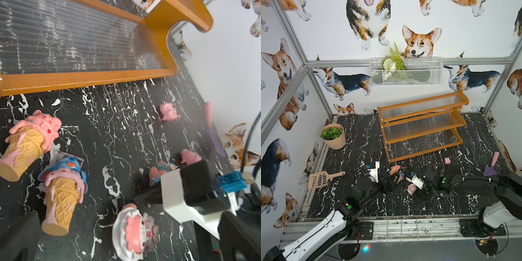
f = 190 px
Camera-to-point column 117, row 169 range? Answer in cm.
27.9
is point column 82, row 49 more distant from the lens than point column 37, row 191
Yes.
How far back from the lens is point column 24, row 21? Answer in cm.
24.9
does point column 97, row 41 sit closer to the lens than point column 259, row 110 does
Yes.
